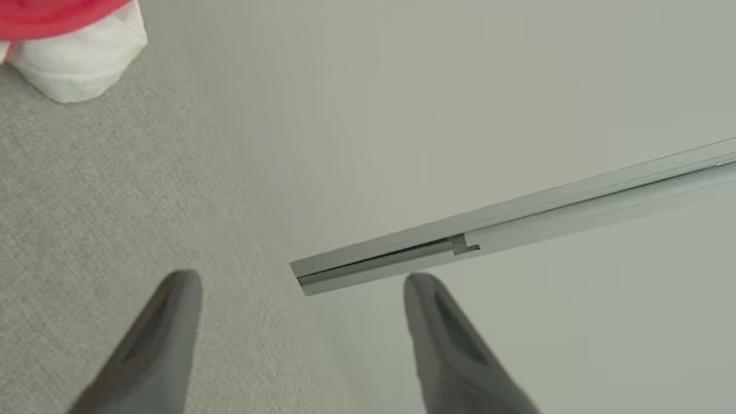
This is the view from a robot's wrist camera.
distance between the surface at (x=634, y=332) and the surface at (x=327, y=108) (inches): 21.4
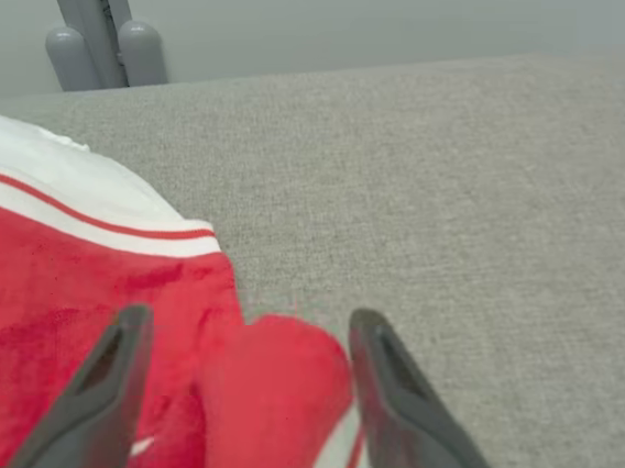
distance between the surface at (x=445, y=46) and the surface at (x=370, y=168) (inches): 16.0
